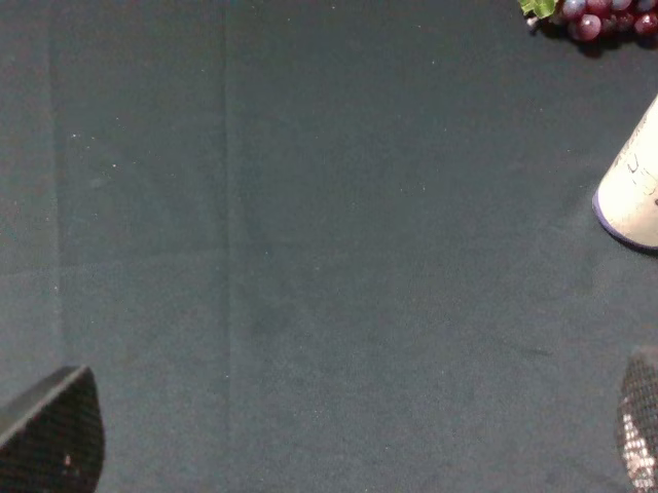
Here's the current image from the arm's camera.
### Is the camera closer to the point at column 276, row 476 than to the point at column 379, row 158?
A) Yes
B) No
A

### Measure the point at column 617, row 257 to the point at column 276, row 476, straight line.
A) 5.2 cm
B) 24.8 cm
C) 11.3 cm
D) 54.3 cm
B

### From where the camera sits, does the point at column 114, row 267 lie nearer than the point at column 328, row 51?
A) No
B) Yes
B

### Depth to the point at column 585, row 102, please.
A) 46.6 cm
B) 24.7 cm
A

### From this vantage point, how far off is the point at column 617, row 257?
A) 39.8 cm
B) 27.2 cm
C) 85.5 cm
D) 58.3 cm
A

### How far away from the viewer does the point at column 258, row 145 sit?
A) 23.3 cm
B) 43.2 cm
B

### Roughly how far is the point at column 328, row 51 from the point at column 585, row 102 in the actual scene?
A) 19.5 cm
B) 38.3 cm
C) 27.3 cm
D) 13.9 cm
A

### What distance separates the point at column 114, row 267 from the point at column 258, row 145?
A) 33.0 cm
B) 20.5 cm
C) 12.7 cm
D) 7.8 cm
C

